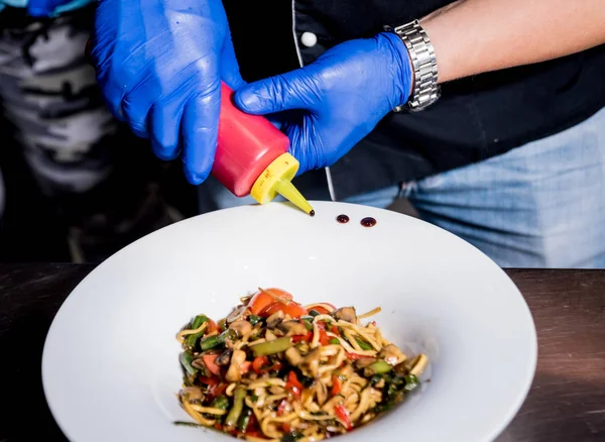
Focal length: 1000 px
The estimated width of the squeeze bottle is 4.8 cm.
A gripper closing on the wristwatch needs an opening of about 1.6 cm.
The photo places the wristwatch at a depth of 68.6 cm.
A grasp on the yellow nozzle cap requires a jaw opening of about 4.0 cm.
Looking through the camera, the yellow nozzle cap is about 61.2 cm away.
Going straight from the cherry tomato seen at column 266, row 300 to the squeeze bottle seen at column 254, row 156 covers 8.7 cm.
